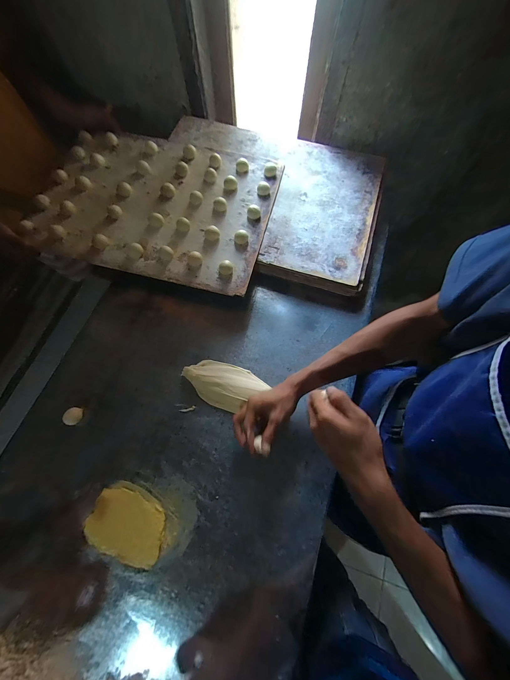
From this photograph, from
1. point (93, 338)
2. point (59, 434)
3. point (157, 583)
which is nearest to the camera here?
point (157, 583)

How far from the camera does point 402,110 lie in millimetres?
602

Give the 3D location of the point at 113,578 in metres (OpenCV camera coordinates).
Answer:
(-0.241, 0.406, 0.414)

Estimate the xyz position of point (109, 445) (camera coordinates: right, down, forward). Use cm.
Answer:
(-29.3, 21.2, 49.0)

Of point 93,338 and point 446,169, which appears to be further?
point 446,169

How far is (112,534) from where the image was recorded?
0.431 meters

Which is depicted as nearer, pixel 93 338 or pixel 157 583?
pixel 157 583

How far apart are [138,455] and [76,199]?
25.78 inches

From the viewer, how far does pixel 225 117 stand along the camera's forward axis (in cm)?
85.1

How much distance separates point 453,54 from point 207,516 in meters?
1.109

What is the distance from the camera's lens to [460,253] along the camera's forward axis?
355 mm

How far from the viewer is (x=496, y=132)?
1.926 feet

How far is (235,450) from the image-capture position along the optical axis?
48.0 cm

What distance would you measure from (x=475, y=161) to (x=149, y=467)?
1.100 meters

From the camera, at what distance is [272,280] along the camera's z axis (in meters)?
0.609

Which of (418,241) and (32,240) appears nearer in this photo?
(32,240)

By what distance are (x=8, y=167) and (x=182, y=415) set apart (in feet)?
2.964

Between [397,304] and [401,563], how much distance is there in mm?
1226

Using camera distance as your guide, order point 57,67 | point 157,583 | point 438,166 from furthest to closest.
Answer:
point 57,67
point 438,166
point 157,583

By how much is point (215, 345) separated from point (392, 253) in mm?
890

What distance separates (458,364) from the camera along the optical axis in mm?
317

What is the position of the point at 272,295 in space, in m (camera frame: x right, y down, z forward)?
(0.043, -0.108, 0.595)

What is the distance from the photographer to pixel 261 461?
47.6 centimetres
